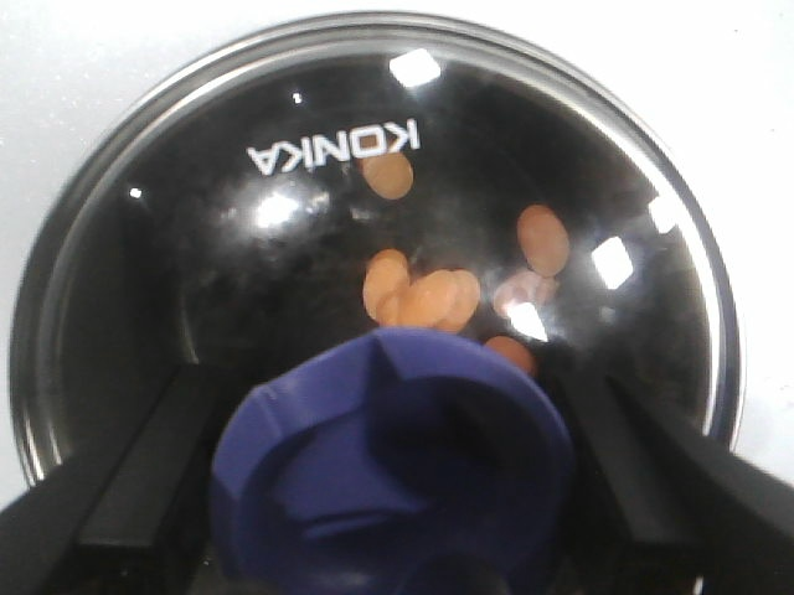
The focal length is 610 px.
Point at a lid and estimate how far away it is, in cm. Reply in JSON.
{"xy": [216, 236], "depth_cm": 21.0}
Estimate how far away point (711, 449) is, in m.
0.08
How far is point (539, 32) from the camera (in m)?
0.21
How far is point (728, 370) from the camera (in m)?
0.22
